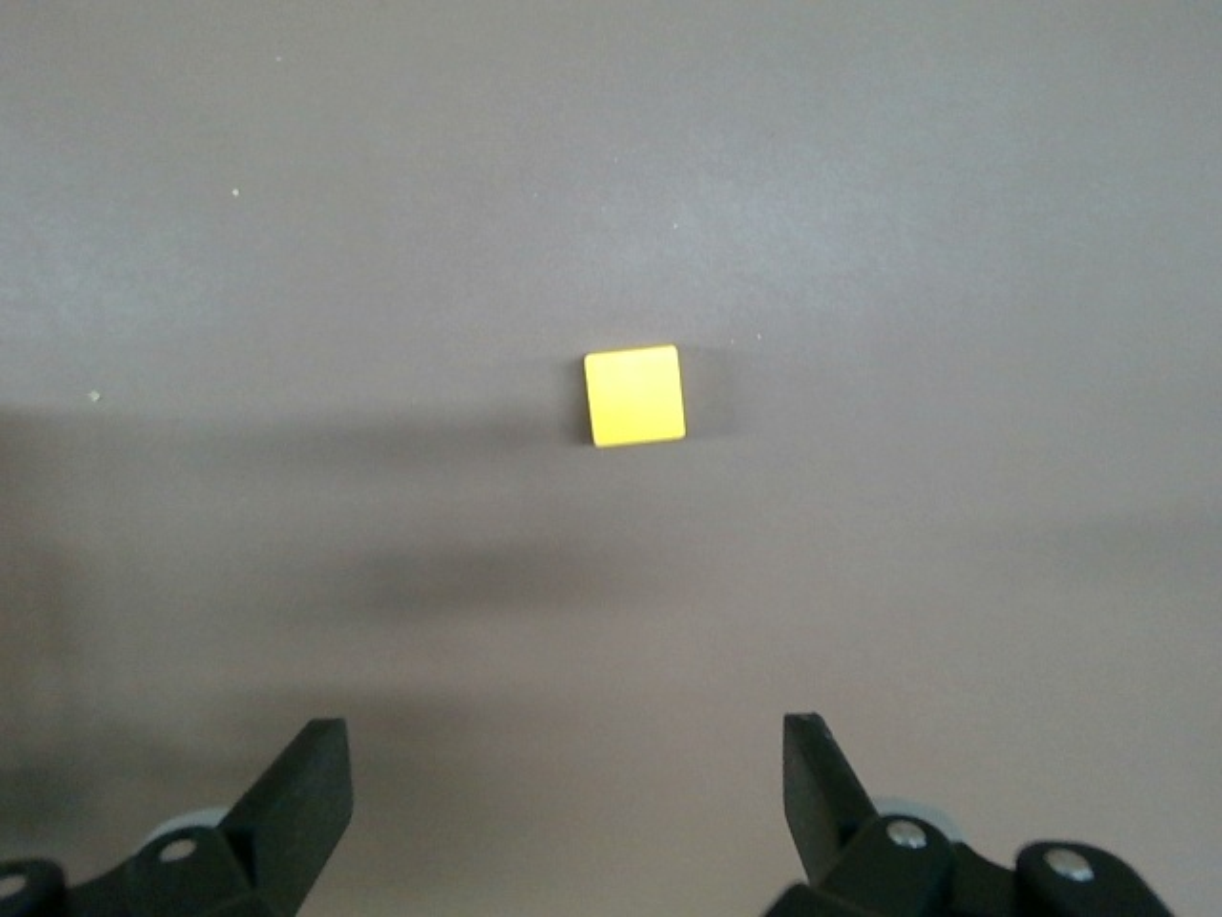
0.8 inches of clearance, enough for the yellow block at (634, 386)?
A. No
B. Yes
A.

